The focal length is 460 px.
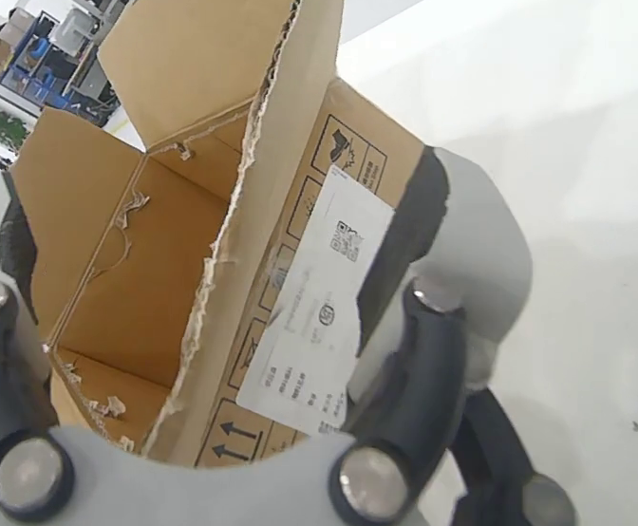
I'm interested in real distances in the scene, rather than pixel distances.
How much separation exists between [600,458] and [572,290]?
8.1 centimetres

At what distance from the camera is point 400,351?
83 mm

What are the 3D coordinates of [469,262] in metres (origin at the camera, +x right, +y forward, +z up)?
(0.026, 0.091, 0.000)

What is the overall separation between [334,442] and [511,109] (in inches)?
13.31

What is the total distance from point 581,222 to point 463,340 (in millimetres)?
241

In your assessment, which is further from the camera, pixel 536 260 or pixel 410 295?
pixel 536 260

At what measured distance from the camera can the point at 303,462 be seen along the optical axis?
0.222 feet

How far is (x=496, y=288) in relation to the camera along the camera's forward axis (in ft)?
0.297

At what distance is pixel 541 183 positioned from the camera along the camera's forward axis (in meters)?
0.314

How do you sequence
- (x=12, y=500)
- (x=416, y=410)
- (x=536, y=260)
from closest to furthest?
(x=12, y=500) → (x=416, y=410) → (x=536, y=260)

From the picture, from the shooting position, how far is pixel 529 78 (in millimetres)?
347

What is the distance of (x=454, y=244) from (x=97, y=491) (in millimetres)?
70

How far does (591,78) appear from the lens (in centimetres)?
31.2

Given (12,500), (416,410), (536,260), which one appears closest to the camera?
(12,500)

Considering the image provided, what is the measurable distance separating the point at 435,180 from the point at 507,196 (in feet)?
0.816

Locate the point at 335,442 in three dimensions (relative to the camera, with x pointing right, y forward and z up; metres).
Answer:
(0.002, 0.070, -0.025)

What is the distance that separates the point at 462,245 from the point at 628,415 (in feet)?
0.662

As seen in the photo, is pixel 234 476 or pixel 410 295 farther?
pixel 410 295

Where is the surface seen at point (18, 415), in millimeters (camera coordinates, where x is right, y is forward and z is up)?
(-43, 63, -23)

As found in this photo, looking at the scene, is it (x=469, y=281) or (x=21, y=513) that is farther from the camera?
(x=469, y=281)

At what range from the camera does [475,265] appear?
0.298ft

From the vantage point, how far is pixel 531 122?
13.14 inches

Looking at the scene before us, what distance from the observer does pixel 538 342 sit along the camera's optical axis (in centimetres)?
28.4
